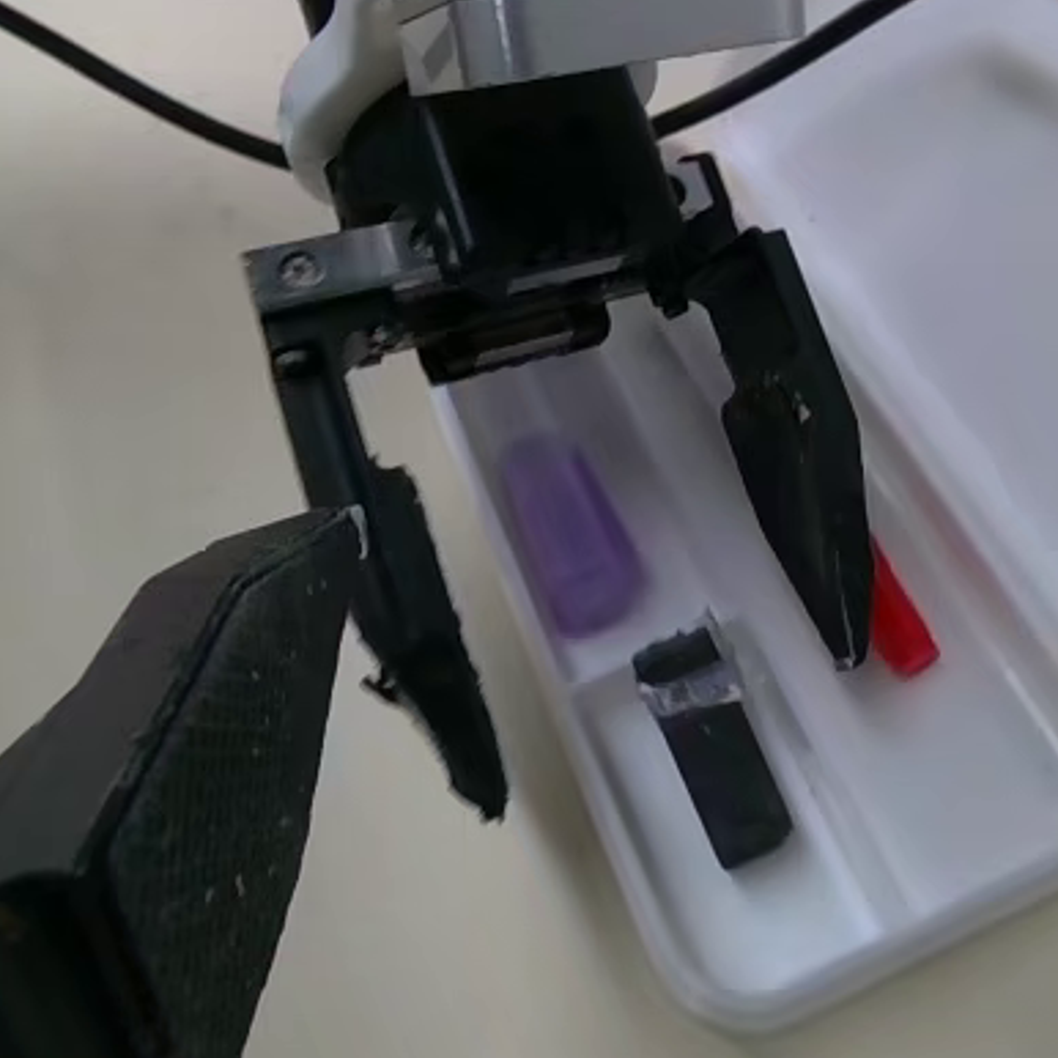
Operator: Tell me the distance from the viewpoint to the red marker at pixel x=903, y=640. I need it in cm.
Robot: It's 20.4 centimeters away.
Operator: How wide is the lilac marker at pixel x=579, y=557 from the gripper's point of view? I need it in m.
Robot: I'd put it at 0.023 meters.
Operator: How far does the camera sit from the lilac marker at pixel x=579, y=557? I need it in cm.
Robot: 22.4 centimeters from the camera.
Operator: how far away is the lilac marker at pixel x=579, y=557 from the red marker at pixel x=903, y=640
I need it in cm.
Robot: ~6.7 centimeters
